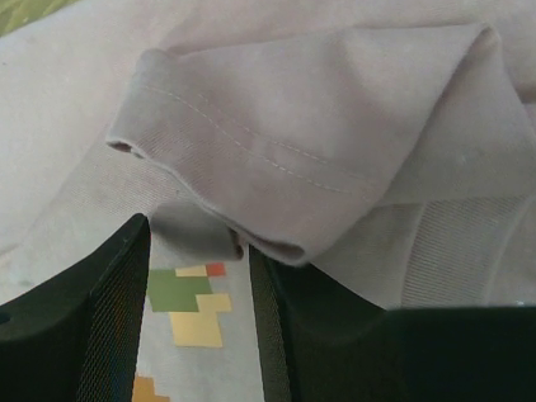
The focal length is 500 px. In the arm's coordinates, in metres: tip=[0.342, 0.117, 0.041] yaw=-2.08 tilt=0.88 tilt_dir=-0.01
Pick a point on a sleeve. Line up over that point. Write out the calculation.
Sleeve: at (315, 133)
Where the gripper would land: (214, 219)
Error right in the picture ≈ 0.035 m
Error up in the picture ≈ 0.028 m
Picture right, in the arm's axes = (cos(yaw), sin(yaw)) = (cos(-2.08), sin(-2.08)) = (-0.487, -0.873)
Picture up, in the arm's axes = (-sin(yaw), cos(yaw)) = (0.873, -0.487)
Move = error right * picture right + error up * picture up = 0.035 * (-0.487, -0.873) + 0.028 * (0.873, -0.487) = (0.007, -0.044) m
New position = tip + move = (0.342, 0.117) + (0.007, -0.044) = (0.349, 0.073) m
Length of the move = sqrt(0.007^2 + (-0.044)^2) = 0.045 m
Already lined up (within 0.02 m)? 0.045 >= 0.02, so no
